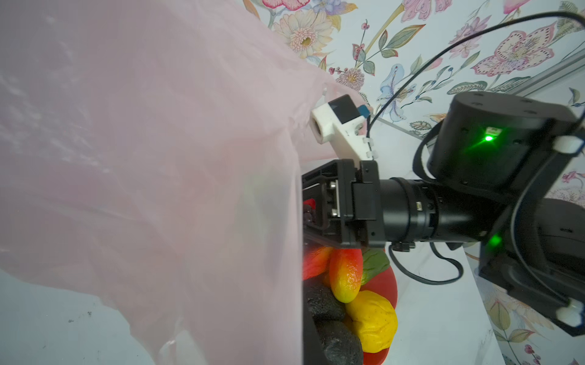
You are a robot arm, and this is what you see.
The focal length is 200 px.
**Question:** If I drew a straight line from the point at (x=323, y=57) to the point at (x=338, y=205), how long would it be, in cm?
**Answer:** Estimated: 47.7 centimetres.

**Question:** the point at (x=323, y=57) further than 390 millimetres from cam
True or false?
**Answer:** true

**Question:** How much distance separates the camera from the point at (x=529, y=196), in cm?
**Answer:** The point at (x=529, y=196) sits about 13.4 centimetres away.

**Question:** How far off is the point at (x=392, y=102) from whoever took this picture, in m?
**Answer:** Maybe 0.684 metres.

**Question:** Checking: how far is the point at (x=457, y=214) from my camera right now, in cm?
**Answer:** The depth is 16.6 centimetres.

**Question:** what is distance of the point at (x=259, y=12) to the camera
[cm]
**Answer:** About 42.5 centimetres from the camera.

